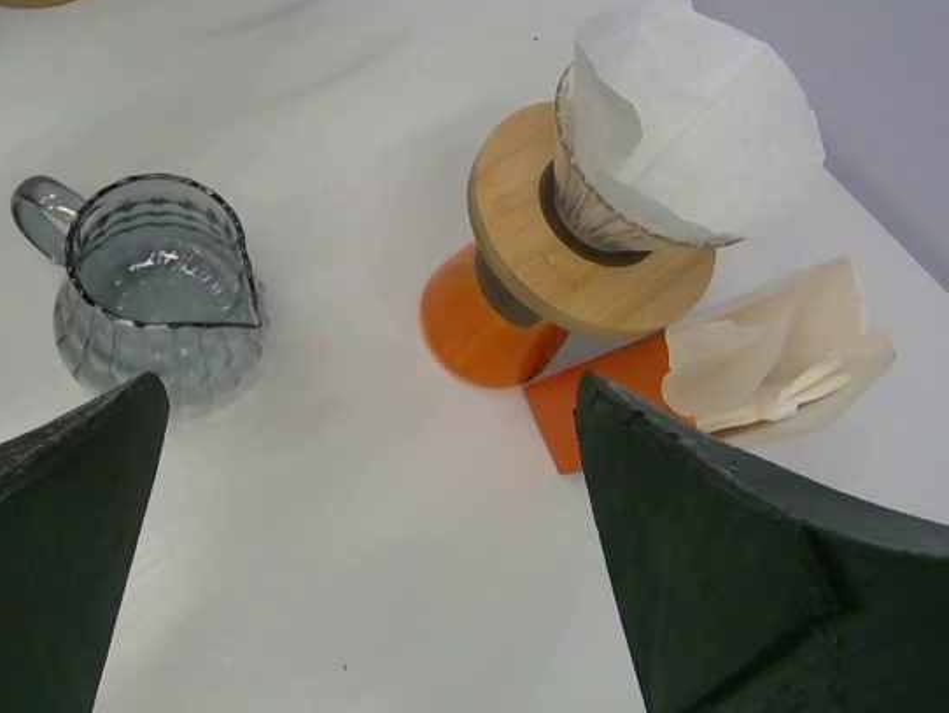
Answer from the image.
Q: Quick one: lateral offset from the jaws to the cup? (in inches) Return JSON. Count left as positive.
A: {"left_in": -2}
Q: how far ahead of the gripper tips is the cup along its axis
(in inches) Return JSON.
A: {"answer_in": 6}
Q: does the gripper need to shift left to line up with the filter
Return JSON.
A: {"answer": false}
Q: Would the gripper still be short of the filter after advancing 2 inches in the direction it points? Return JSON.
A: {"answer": true}
